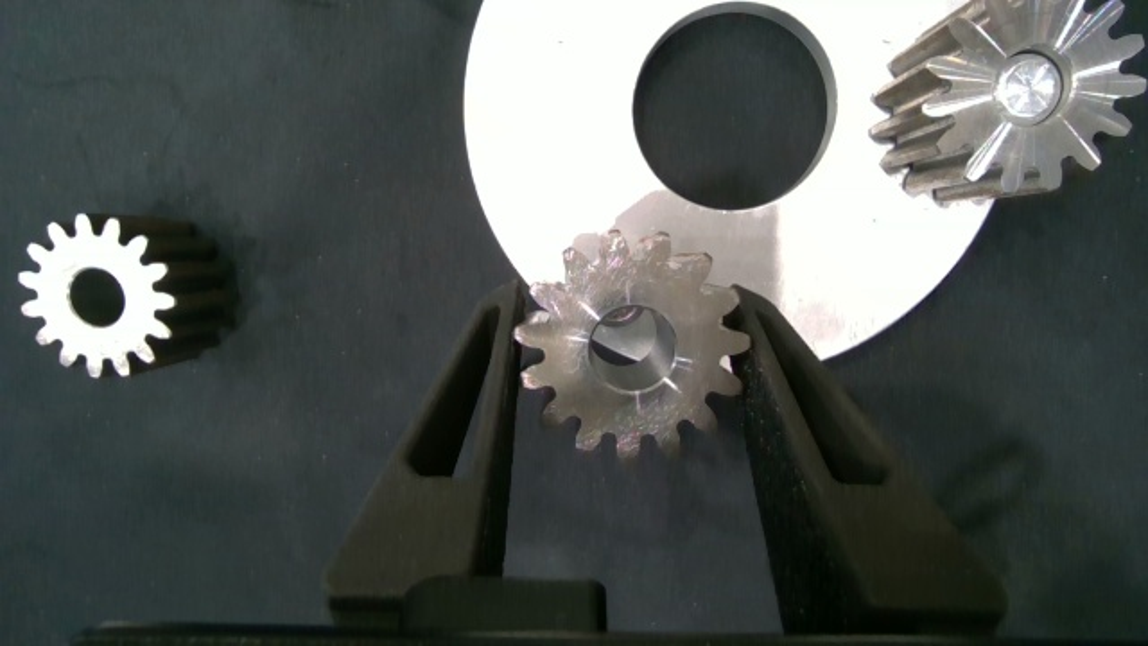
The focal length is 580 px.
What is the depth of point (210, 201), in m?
0.17
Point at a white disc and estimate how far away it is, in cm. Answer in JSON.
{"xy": [847, 250], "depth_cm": 14.6}
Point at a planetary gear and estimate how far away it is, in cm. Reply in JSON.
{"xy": [133, 304], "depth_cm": 14.6}
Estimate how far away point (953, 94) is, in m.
0.12
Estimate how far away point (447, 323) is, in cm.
16.6
